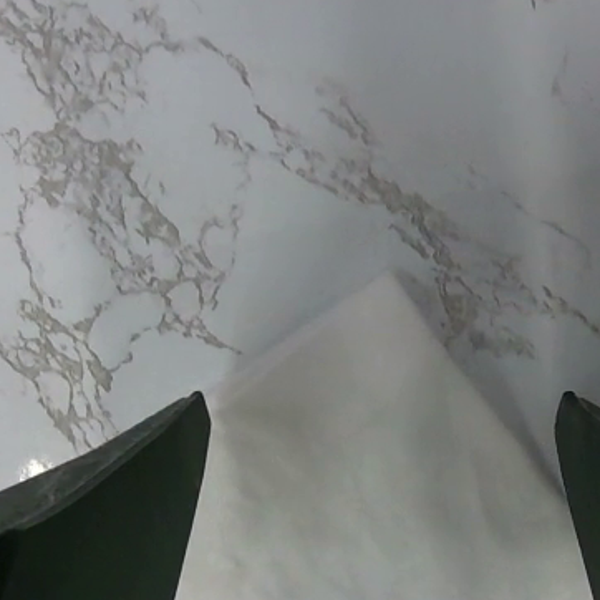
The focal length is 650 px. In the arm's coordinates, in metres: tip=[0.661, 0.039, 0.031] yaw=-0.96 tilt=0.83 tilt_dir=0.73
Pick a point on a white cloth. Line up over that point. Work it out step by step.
White cloth: pixel (385, 567)
Spot straight below the gripper: (385, 407)
Error right in the picture ≈ -0.001 m
Error up in the picture ≈ -0.041 m
Picture right, in the arm's axes = (cos(yaw), sin(yaw)) = (cos(-0.96), sin(-0.96)) = (0.574, -0.819)
Picture up, in the arm's axes = (-sin(yaw), cos(yaw)) = (0.819, 0.574)
Move = error right × picture right + error up × picture up = -0.001 × (0.574, -0.819) + (-0.041) × (0.819, 0.574) = (-0.034, -0.023) m
Goal = tip + move = (0.661, 0.039) + (-0.034, -0.023) = (0.627, 0.016) m
Distance to move = √((-0.034)² + (-0.023)²) = 0.041 m
Lined up to begin with (within 0.02 m)? 0.041 ≥ 0.02, so no
